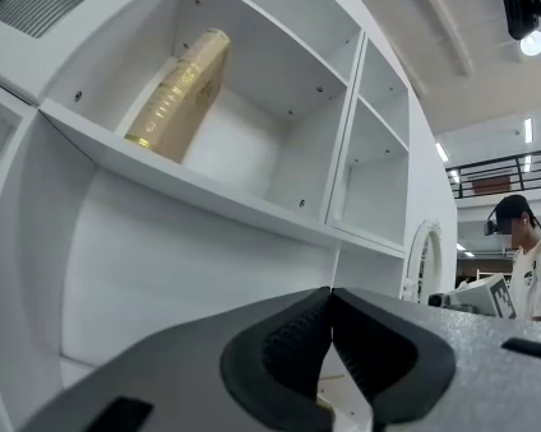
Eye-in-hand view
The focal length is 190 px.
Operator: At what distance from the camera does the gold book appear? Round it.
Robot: Roughly 22 cm
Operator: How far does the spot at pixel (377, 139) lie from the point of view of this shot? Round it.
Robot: Roughly 45 cm
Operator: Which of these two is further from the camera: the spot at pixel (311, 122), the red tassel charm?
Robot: Not in view
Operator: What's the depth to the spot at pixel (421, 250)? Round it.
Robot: Roughly 85 cm
